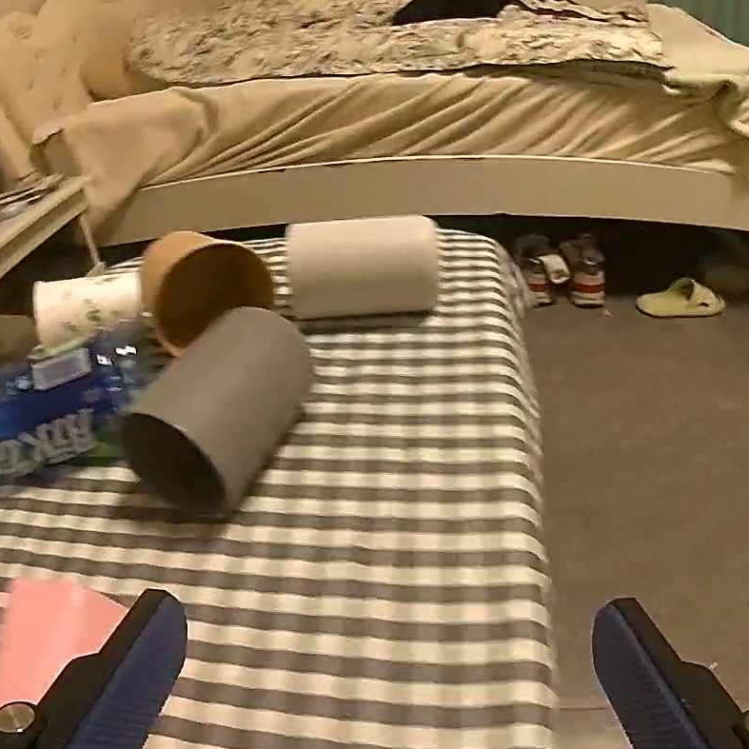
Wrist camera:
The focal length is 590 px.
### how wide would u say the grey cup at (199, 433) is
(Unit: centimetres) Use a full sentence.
Width-wise, the grey cup at (199, 433) comes in at 6.8 centimetres.

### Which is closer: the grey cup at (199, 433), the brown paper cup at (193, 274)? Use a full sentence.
Of the grey cup at (199, 433) and the brown paper cup at (193, 274), nearest the camera position is the grey cup.

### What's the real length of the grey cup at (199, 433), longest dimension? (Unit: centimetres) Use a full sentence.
The estimate for the length of the grey cup at (199, 433) is 11.4 centimetres.

